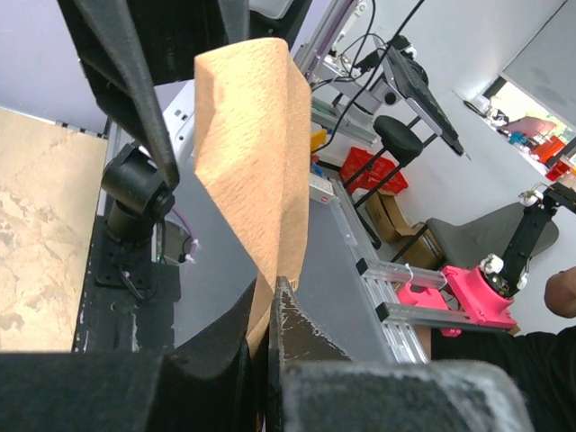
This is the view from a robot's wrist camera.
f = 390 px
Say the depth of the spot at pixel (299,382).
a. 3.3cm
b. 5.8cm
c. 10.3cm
a.
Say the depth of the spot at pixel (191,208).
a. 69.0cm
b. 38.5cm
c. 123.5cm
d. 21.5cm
a.
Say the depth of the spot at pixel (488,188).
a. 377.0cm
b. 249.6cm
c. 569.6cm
b.
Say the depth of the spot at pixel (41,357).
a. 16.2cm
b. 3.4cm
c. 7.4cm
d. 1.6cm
b.
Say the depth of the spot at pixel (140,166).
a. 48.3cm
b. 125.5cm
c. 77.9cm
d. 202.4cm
a.
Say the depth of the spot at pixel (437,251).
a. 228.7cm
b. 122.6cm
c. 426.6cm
a.
